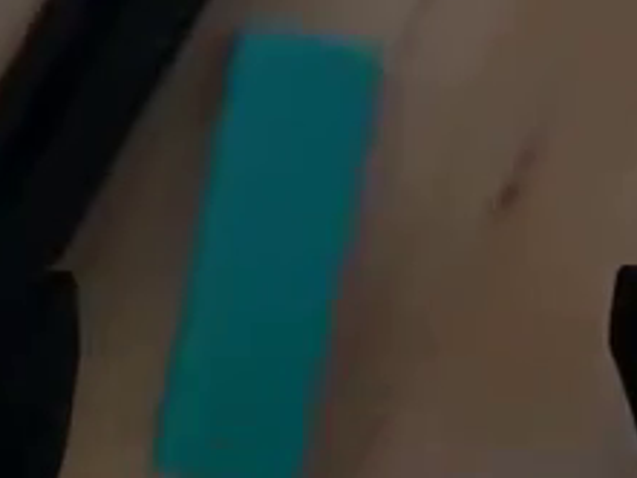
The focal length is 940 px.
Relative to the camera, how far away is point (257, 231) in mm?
152

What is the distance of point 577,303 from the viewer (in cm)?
16.9

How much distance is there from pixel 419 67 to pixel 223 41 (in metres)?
0.035

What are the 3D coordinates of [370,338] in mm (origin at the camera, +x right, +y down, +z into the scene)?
(9, 17, 167)

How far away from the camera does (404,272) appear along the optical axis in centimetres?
16.7

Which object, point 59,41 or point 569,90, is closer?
point 59,41

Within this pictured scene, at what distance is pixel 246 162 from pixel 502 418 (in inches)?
2.52

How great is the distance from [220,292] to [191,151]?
0.028 metres

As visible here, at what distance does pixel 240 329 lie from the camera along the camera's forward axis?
152 mm

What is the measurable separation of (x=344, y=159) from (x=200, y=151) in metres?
0.028

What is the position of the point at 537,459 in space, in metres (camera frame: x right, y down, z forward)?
(0.038, 0.038, 0.169)

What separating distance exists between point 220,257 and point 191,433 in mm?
28

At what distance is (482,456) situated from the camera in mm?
168

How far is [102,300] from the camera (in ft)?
0.538

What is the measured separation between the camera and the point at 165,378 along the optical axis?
165 millimetres

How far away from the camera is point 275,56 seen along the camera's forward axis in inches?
5.94

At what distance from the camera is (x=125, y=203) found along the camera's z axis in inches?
6.44

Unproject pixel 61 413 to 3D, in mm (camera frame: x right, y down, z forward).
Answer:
(-27, 18, 100)

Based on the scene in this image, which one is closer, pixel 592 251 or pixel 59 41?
pixel 59 41

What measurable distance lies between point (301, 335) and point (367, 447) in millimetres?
28
